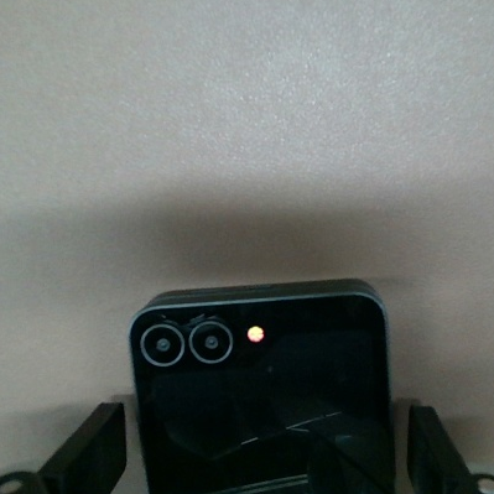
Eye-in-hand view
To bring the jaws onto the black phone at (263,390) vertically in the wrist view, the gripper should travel 2 cm up.
